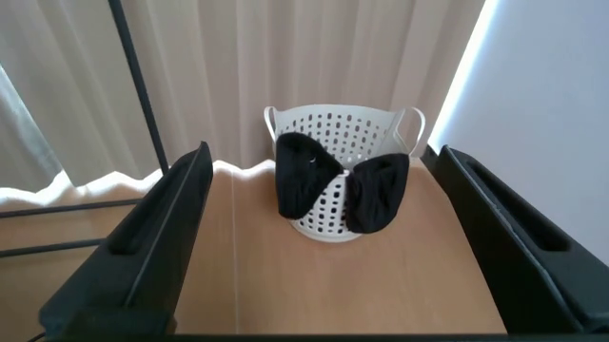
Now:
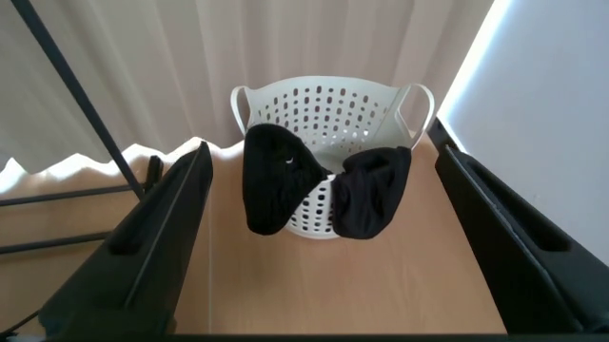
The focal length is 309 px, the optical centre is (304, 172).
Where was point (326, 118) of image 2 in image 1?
[335, 141]
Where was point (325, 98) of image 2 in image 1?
[335, 123]
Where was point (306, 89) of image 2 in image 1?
[319, 115]
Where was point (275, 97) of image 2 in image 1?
[294, 120]
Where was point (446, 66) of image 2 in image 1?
[434, 100]
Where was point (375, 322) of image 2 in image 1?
[384, 313]
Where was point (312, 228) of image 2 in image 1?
[326, 229]
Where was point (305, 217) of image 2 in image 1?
[321, 216]
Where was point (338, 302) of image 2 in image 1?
[350, 296]
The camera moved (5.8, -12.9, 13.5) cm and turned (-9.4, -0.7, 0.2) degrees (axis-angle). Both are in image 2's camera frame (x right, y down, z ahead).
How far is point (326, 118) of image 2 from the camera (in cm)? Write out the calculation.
In image 1: (335, 141)
Lens distortion: small
Corrected for the turn = (335, 141) rotated by (9.4, 0.7, -0.2) degrees = (340, 88)
Disparity in y = 88 - 118 = -30 px
Pixels from centre = 88 - 172 = -84 px
Depth = (focal length * move down - pixels from centre * move ahead) / disparity = (309 * (-12.9) - (-84) * 13.5) / (-30) = (-3986.1 - (-1134)) / (-30) = -2852.1 / (-30) = 95.1 cm
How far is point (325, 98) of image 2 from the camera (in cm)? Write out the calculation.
In image 1: (335, 123)
Lens distortion: small
Corrected for the turn = (335, 123) rotated by (9.4, 0.7, -0.2) degrees = (340, 69)
Disparity in y = 69 - 98 = -29 px
Pixels from centre = 69 - 172 = -103 px
Depth = (focal length * move down - pixels from centre * move ahead) / disparity = (309 * (-12.9) - (-103) * 13.5) / (-29) = (-3986.1 - (-1390.5)) / (-29) = -2595.6 / (-29) = 89.5 cm
